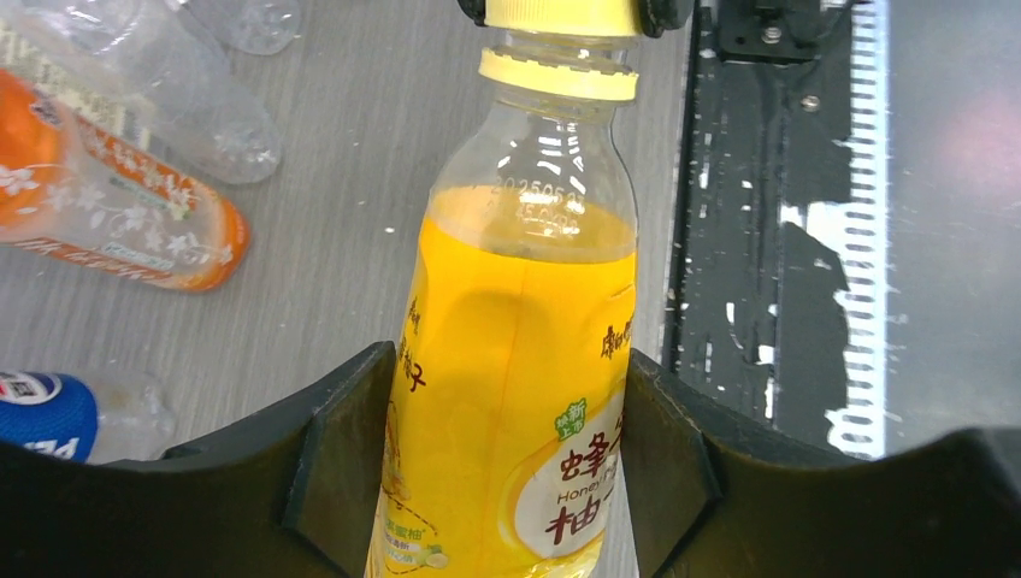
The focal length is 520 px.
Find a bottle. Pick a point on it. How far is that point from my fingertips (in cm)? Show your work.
Where the fingertips would meet: at (499, 354), depth ≈ 14.9 cm
Bottle: at (501, 444), depth ≈ 10.8 cm
Forward = object depth - fingertip depth = 10.8 - 14.9 = -4.1 cm
Right of the fingertips ≈ 0.1 cm
Down from the fingertips ≈ 1.4 cm
Total distance = √(forward² + right² + down²) = √((-4.1)² + 0.1² + 1.4²) = 4.3 cm
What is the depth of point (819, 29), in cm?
35.7
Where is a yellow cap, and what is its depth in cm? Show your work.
Pixel: (594, 84)
Edges: (481, 65), (634, 90)
Size in the image = √((634 - 481)² + (90 - 65)²) = 155 px
True size ≈ 2.9 cm
Depth = focal length · true size / size in the image = 520 · 2.9 / 155 = 9.7 cm
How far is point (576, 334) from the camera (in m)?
0.103
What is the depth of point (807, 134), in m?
0.351
